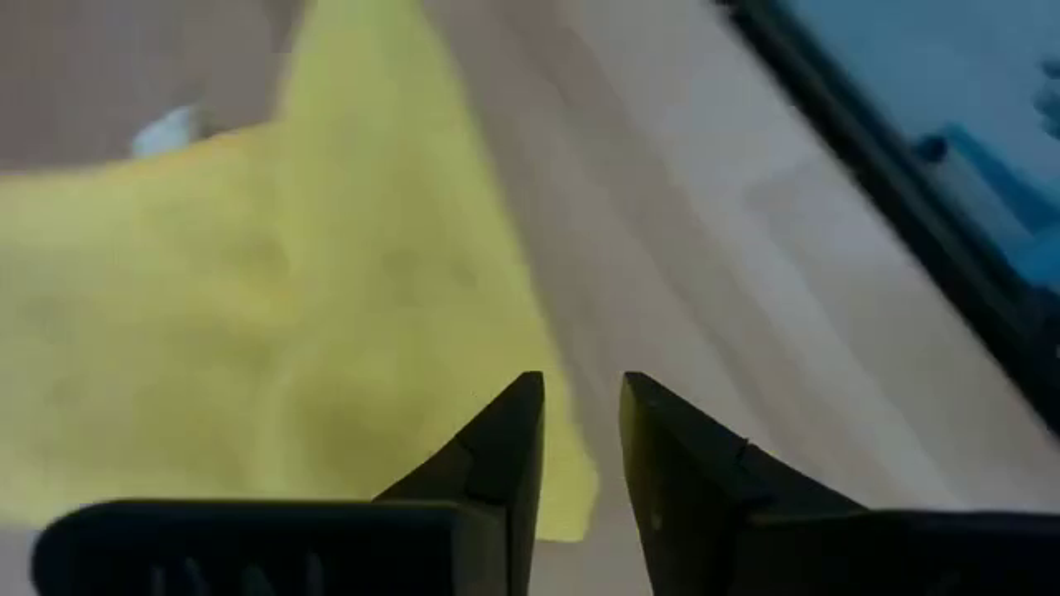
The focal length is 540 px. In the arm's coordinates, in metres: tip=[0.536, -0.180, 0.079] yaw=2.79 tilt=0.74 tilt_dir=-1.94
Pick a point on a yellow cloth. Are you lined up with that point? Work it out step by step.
Yellow cloth: pixel (270, 312)
Where the gripper would land, going straight down: (563, 446)
Gap right in the picture: about -0.100 m
Gap up in the picture: about 0.042 m
Picture right, in the arm's axes = (cos(yaw), sin(yaw)) = (cos(2.79), sin(2.79)) = (-0.939, 0.344)
Picture up, in the arm's axes = (-sin(yaw), cos(yaw)) = (-0.344, -0.939)
Move = gap right * picture right + gap up * picture up = -0.100 * (-0.939, 0.344) + 0.042 * (-0.344, -0.939) = (0.079, -0.074) m
New position = tip + move = (0.536, -0.180) + (0.079, -0.074) = (0.615, -0.254) m
Length of the move = sqrt(0.079^2 + (-0.074)^2) = 0.108 m
Lined up (within 0.02 m)? 0.108 >= 0.02, so no
